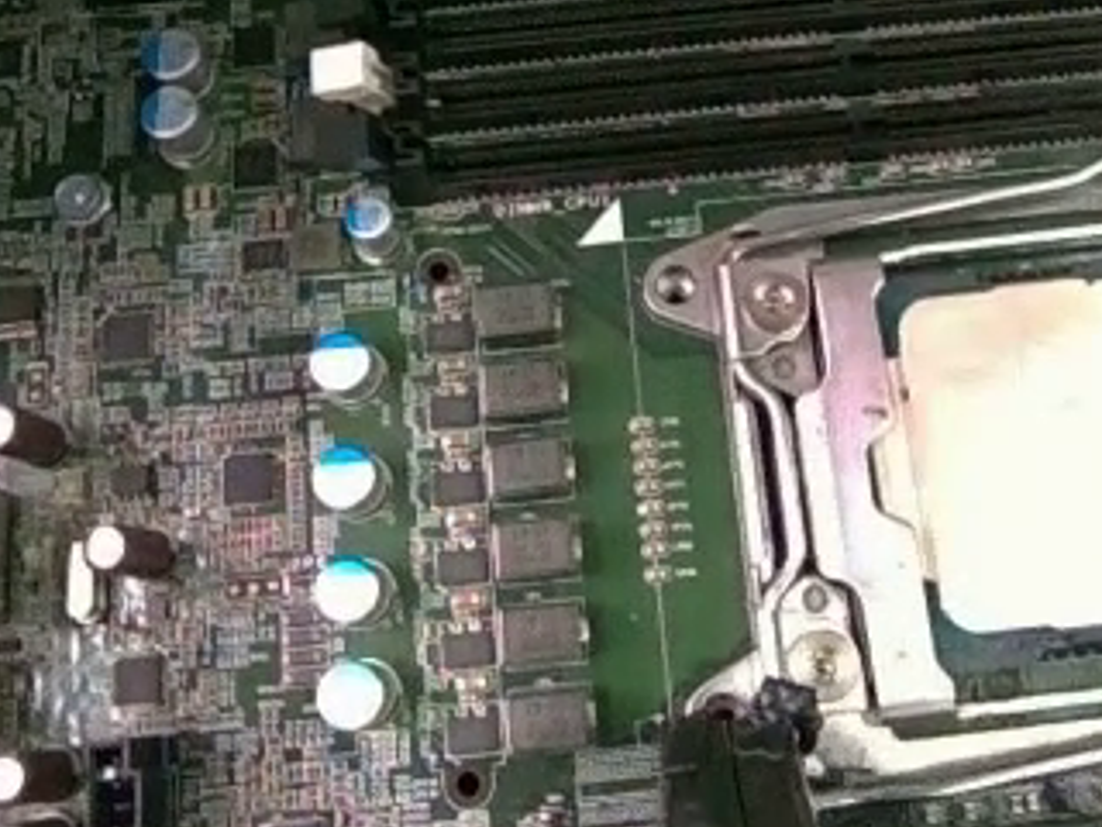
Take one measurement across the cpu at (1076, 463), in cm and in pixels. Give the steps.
Physical size ≈ 4.4 cm
Opposite edges: (1066, 276), (1085, 624)
Size in pixels = √((1085 - 1066)² + (624 - 276)²) = 349 px
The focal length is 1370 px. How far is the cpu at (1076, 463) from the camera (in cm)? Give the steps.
Depth = focal length × physical size / size in pixels = 1370 × 4.4 / 349 = 17.3 cm
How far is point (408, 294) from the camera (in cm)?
18.9
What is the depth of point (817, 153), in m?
0.193
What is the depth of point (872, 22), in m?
0.198
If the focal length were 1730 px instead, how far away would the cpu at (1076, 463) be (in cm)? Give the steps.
Depth = focal length × physical size / size in pixels = 1730 × 4.4 / 349 = 21.8 cm
